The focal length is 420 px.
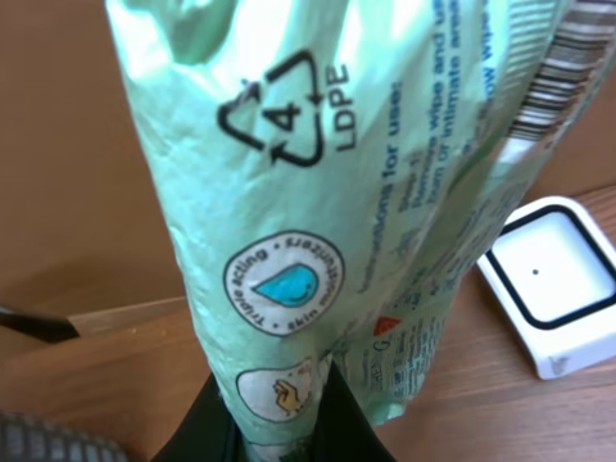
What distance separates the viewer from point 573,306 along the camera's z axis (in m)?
0.329

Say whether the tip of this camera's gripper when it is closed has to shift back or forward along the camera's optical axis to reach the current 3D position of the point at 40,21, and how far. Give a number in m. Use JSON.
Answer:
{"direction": "forward", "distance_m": 0.146}

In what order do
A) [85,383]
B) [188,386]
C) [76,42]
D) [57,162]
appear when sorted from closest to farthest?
[76,42] < [57,162] < [188,386] < [85,383]

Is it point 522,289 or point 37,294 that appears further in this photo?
point 37,294

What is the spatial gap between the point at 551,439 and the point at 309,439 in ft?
1.216

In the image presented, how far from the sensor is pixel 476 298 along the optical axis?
1.390 feet

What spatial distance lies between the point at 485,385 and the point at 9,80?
1.497 feet

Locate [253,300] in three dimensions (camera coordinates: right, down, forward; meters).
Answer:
(-0.008, 0.010, 0.062)

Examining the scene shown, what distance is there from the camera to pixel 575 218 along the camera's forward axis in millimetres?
341

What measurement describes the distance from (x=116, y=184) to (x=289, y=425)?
1.208ft

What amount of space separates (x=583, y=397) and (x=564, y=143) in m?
0.211

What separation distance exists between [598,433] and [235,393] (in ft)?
1.262

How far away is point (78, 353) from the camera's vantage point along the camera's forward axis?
59.4cm

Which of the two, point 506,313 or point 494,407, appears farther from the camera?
point 494,407

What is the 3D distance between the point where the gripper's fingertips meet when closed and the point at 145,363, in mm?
512

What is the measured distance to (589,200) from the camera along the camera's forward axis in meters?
0.429

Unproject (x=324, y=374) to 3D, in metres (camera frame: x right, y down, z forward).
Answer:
(0.003, 0.026, 0.077)

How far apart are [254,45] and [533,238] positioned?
0.350 meters

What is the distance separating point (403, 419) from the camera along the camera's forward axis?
39.6 centimetres

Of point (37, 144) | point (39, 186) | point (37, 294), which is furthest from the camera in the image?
point (37, 294)

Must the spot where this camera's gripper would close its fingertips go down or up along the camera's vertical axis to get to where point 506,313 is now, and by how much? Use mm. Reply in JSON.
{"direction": "down", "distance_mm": 32}

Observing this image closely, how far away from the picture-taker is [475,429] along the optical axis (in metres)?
0.372

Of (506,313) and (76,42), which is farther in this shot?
(506,313)

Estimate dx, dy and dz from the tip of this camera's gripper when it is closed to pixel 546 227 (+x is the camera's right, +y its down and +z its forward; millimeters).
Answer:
(196, -36, 249)

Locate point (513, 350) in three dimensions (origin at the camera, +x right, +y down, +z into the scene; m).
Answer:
(0.184, 0.108, 0.390)

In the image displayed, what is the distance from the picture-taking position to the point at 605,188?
429mm

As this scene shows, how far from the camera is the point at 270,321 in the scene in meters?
0.064
